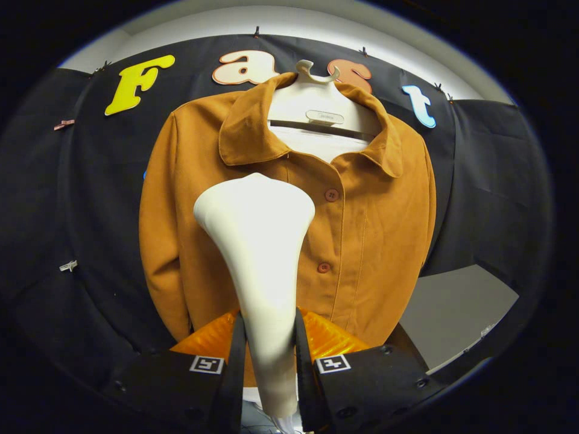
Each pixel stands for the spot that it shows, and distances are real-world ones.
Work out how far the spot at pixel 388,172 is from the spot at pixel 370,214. approx. 2.5 inches
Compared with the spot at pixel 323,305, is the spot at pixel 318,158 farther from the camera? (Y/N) N
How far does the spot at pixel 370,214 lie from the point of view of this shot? approx. 9.2 inches
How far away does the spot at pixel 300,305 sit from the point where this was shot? approx. 9.5 inches
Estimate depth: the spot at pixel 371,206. approx. 9.1 inches
